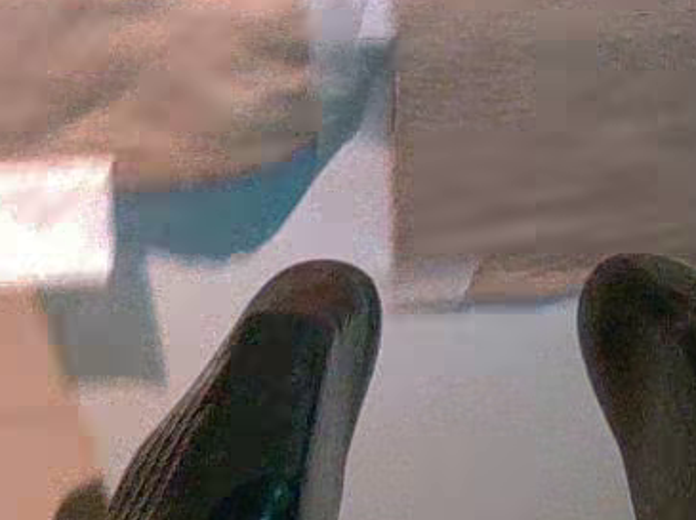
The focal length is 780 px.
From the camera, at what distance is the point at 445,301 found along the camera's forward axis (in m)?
0.44

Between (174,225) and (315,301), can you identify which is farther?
(174,225)

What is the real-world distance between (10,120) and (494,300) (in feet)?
0.86

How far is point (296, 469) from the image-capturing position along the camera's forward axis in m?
0.06

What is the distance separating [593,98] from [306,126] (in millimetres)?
132

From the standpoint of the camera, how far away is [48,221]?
1.158 feet

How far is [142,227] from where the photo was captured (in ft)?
1.32

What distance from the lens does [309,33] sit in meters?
0.32

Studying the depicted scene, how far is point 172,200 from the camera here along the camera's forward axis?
39.1cm

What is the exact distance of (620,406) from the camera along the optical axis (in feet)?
0.30

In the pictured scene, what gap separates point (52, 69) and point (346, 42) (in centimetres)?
11.7

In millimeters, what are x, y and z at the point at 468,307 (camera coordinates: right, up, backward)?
(70, -28, -447)

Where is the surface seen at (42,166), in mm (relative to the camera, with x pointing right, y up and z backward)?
(-129, 40, -343)

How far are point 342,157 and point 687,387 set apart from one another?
0.31m

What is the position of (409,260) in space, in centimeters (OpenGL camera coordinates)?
(3.4, 0.0, -41.7)

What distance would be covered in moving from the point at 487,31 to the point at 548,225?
0.12m

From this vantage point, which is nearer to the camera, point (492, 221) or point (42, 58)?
point (42, 58)

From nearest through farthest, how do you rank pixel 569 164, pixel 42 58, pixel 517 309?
1. pixel 42 58
2. pixel 569 164
3. pixel 517 309

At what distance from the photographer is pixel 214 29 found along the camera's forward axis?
312 millimetres

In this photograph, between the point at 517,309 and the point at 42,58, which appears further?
the point at 517,309

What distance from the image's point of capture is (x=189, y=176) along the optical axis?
1.141 feet

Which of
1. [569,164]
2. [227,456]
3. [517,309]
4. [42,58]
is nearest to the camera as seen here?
[227,456]
